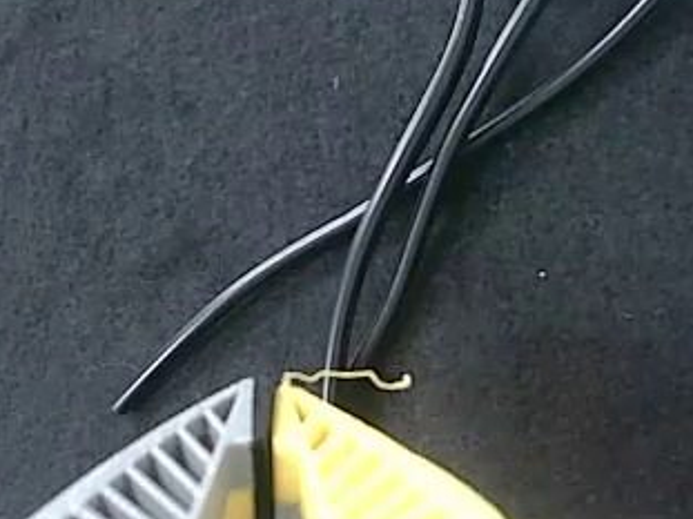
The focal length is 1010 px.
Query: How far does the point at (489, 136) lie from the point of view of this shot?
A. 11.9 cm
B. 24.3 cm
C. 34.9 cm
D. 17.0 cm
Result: D
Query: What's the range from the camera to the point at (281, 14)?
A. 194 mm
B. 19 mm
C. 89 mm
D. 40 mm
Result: A
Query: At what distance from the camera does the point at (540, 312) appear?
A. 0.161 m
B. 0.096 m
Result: A
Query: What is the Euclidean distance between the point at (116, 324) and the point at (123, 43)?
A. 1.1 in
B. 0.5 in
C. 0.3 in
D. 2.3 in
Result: D
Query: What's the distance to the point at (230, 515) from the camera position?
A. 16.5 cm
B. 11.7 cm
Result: B
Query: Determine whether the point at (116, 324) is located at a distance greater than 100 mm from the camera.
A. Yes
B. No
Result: A
